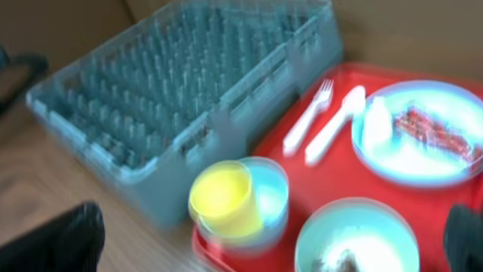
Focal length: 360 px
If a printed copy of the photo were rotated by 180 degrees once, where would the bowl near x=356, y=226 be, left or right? left
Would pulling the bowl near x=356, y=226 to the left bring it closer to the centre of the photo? yes
